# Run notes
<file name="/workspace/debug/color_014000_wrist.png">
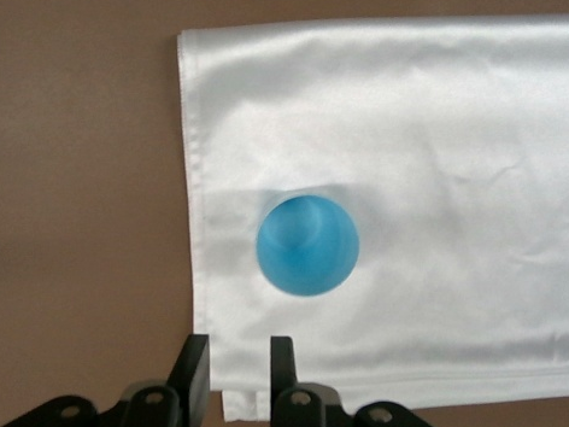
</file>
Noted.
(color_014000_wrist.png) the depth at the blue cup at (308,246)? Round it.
about 41 cm
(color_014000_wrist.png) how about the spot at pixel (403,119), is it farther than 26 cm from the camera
yes
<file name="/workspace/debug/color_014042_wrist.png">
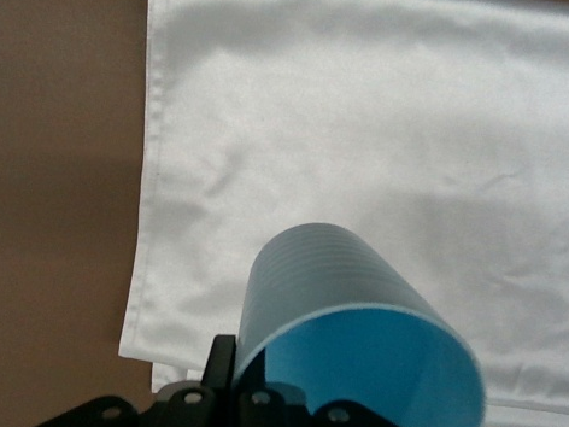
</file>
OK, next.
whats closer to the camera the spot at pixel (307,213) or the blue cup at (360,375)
the blue cup at (360,375)
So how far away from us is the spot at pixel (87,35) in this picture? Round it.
about 34 cm
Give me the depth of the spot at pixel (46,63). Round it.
about 34 cm
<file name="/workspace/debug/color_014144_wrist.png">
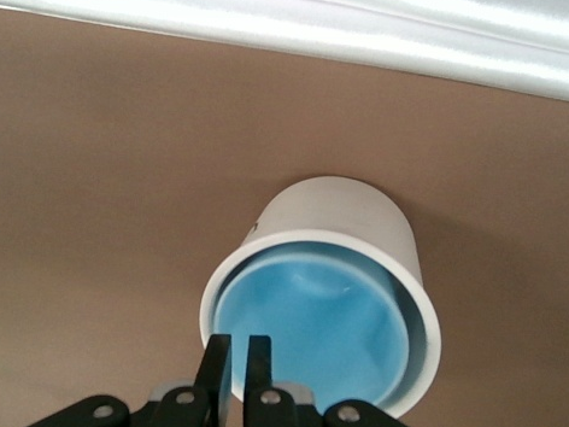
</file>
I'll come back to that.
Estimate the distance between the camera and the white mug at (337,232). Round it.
about 17 cm
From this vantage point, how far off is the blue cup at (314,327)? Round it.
about 20 cm
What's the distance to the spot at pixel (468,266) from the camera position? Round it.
about 25 cm
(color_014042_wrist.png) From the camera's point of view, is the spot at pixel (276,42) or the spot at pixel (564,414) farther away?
the spot at pixel (564,414)
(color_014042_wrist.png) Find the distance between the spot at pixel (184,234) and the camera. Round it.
about 38 cm
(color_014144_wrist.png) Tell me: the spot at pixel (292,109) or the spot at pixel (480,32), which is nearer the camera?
the spot at pixel (480,32)
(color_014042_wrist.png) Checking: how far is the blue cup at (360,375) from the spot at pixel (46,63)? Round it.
about 32 cm
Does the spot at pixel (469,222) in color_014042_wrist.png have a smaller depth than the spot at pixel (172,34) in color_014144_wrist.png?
no
